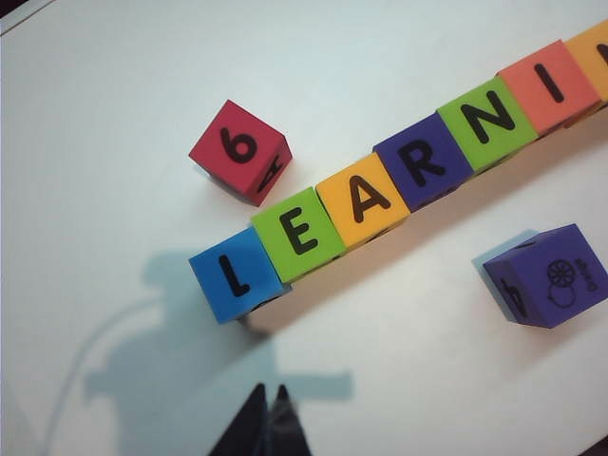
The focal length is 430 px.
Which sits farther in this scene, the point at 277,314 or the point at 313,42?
the point at 313,42

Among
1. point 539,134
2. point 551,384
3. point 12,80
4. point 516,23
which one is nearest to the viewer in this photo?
point 539,134

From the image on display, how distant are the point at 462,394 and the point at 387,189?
163mm

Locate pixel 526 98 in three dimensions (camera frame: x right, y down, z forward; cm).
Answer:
(14.4, -8.8, 29.0)

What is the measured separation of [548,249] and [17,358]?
1.342 ft

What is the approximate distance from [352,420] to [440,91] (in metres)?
0.266

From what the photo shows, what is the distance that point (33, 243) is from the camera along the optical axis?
1.190ft

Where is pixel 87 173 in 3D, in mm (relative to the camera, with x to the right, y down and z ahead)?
(-190, -47, 367)

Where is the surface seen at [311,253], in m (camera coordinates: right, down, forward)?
(-0.001, 0.016, 0.291)

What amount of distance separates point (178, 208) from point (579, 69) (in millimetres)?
310

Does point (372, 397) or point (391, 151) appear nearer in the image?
point (391, 151)

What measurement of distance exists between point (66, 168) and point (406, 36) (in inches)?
12.04

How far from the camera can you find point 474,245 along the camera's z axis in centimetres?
33.3

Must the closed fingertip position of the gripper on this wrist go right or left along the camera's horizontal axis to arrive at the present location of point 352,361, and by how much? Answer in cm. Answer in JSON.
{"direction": "right", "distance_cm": 4.0}

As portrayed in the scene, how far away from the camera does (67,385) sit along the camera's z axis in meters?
0.345

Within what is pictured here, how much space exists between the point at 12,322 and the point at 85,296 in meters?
0.066

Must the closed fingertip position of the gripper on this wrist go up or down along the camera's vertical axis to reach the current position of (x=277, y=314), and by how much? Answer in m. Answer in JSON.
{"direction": "down", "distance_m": 0.029}

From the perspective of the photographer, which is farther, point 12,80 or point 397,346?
point 12,80

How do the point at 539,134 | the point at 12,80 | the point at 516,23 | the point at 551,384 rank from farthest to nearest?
the point at 12,80 → the point at 516,23 → the point at 551,384 → the point at 539,134

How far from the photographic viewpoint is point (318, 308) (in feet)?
1.104

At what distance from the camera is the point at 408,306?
33.1cm

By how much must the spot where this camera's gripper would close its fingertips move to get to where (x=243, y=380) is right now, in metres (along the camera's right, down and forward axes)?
(-0.044, 0.079, 0.240)

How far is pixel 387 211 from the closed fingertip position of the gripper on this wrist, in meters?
0.211

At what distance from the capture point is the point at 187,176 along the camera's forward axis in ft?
1.178

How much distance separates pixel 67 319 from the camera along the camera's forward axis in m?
0.352

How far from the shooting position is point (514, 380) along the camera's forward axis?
319 mm

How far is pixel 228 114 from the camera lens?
30.9cm
